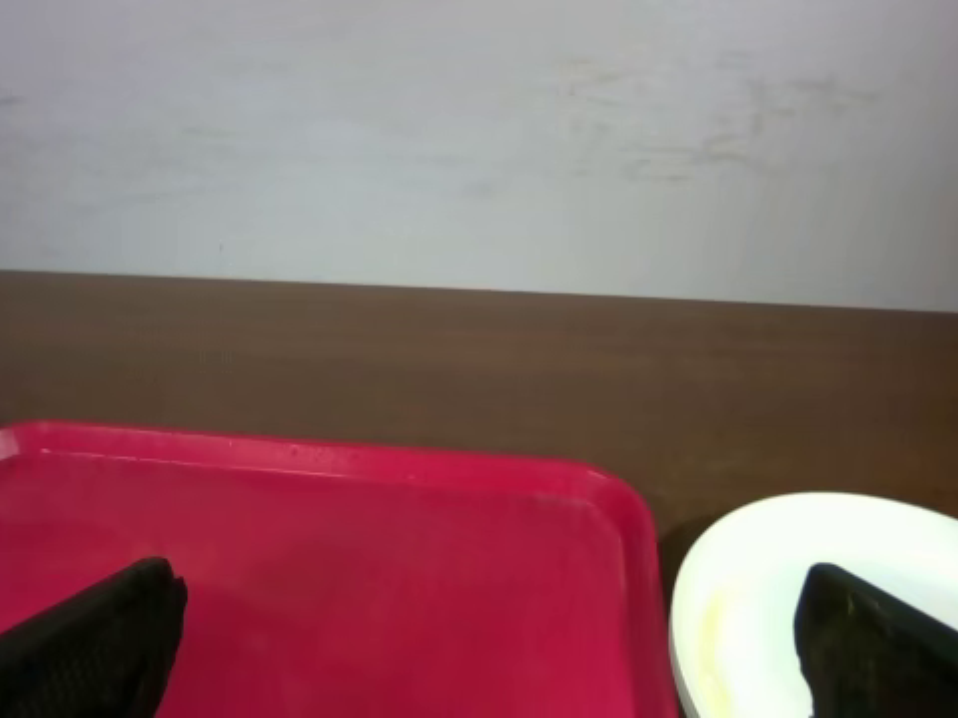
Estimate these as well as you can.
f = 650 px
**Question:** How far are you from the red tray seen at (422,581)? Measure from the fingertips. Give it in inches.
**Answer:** 9.1 in.

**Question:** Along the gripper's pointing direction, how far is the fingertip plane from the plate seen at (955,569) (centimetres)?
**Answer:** 15.8 cm.

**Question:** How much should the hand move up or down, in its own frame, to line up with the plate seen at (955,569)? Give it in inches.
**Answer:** Down: 5.6 in.

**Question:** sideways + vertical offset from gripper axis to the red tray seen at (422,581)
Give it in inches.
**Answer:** Left: 1.2 in, down: 6.2 in.

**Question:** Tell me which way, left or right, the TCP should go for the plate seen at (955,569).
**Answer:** Right.

